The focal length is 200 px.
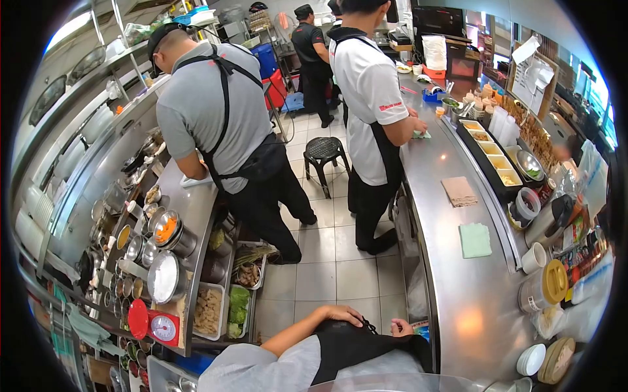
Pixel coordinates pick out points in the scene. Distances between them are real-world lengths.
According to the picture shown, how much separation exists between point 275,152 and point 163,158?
208.1 centimetres

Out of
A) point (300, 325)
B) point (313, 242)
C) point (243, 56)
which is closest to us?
point (300, 325)

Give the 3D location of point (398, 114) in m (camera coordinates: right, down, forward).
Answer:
(0.245, -0.246, 0.534)

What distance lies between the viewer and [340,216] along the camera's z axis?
174.8cm

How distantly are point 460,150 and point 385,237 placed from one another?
0.879 metres

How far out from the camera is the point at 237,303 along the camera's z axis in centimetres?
104.8

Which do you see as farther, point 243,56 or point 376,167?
point 376,167

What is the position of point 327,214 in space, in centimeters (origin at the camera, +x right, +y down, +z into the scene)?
(9.6, 16.4, 180.6)

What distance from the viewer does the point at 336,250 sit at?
5.106 feet

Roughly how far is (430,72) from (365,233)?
1509 millimetres

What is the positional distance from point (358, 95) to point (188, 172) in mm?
665

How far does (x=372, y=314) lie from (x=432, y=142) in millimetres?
1146

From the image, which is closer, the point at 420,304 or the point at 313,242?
the point at 420,304

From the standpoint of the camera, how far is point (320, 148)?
166.6cm

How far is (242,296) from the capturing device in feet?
3.646

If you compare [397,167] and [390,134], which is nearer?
[390,134]

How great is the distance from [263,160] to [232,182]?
184 millimetres

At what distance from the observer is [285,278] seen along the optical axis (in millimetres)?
1474

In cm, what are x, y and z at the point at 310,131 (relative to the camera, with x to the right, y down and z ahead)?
(-10.1, -93.8, 277.9)

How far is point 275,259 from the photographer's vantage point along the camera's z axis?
141.7cm

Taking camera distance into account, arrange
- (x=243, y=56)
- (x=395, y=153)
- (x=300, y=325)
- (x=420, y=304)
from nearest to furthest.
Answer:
(x=300, y=325), (x=243, y=56), (x=395, y=153), (x=420, y=304)

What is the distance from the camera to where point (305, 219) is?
171.9 centimetres

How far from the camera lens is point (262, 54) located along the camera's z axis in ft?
7.591
